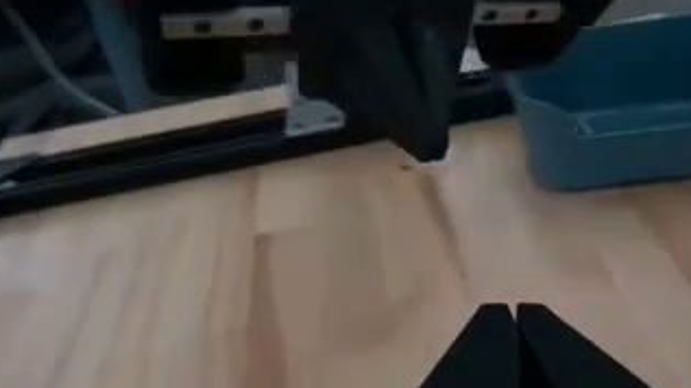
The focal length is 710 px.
How distant is the point at (55, 151) from the point at (585, 323), in m?
0.548 meters
What is the Euclidean distance between the point at (131, 94) and the point at (249, 210), in m?
2.530 meters
The point at (31, 168) and the point at (535, 192): distance, in m?
0.468 meters
How far away from the viewer does the point at (31, 168) sit, in m?
0.701 meters
